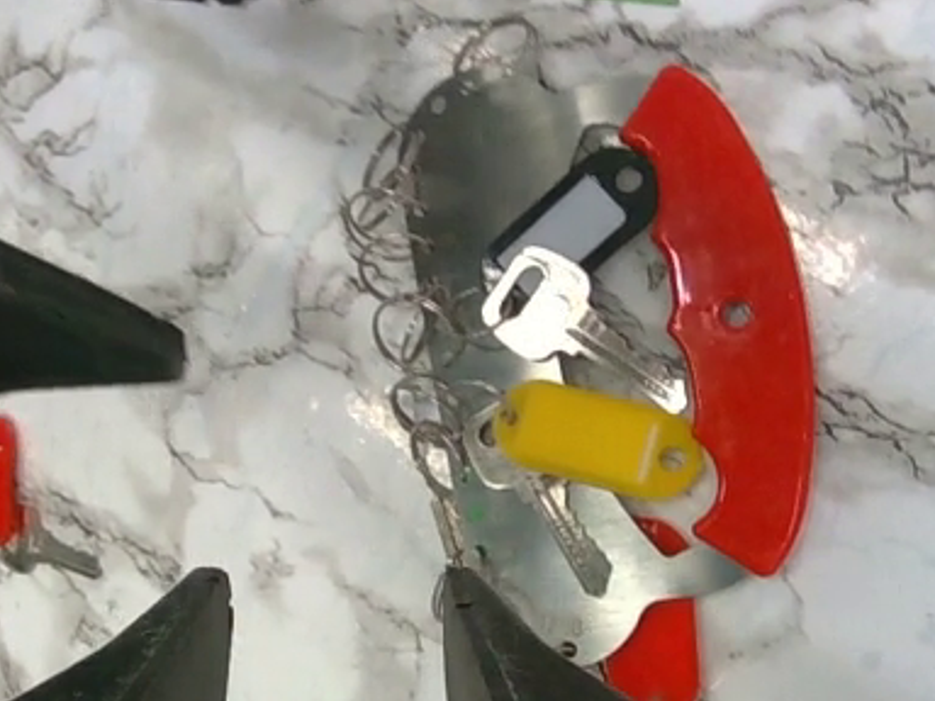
Gust hitting the red curved handle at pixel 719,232 on its outward-facing side: would it move right or left in the photo? left
Suppose the red curved handle is pushed on its left side, camera view. Does it slide toward the yellow-headed key at pixel 563,432? no
Taking image rows numbered from the bottom, is the row of the red curved handle minus the row of the yellow-headed key at pixel 563,432 negative or positive? positive
